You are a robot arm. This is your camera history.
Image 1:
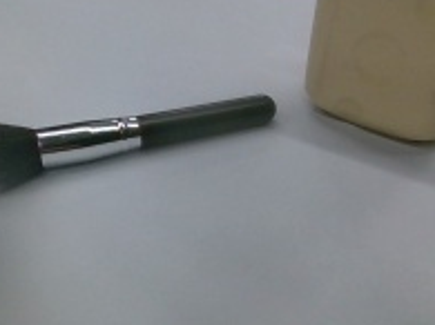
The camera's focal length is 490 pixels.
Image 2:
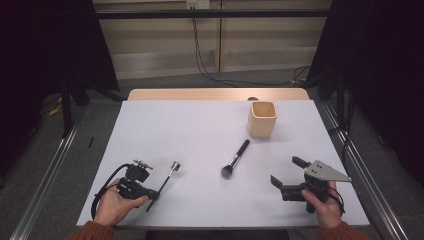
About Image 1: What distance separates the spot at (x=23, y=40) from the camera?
Relative to the camera, the spot at (x=23, y=40) sits at a depth of 35.0 cm.
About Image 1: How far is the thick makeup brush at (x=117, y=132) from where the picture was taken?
From where the picture was taken, the thick makeup brush at (x=117, y=132) is about 24.0 cm away.
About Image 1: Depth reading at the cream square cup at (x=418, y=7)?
The distance from the camera to the cream square cup at (x=418, y=7) is 21.8 cm.
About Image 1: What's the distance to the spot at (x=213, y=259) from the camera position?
The camera is separated from the spot at (x=213, y=259) by 19.9 cm.
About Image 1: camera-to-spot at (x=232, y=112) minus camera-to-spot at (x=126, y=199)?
Seen from the camera, the spot at (x=232, y=112) lies further off than the spot at (x=126, y=199) by about 3.8 cm.
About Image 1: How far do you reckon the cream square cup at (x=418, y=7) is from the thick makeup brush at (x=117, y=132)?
The straight-line distance between the cream square cup at (x=418, y=7) and the thick makeup brush at (x=117, y=132) is 15.0 cm.
